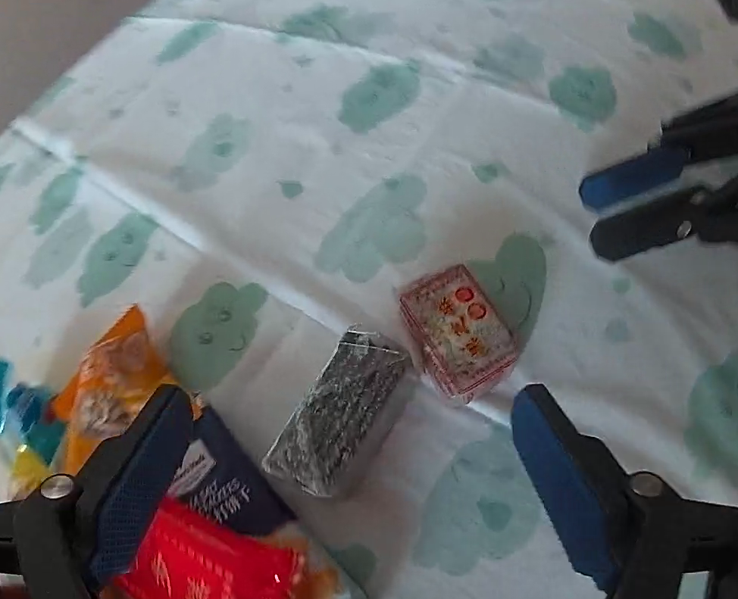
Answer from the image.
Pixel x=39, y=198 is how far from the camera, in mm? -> 288 millimetres.
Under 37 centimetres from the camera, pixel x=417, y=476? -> Yes.
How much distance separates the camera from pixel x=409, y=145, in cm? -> 24.9 centimetres.
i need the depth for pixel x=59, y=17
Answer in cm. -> 75.3 centimetres.
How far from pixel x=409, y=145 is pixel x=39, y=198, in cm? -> 27.9 centimetres.
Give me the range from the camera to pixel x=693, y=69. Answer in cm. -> 25.2 centimetres.
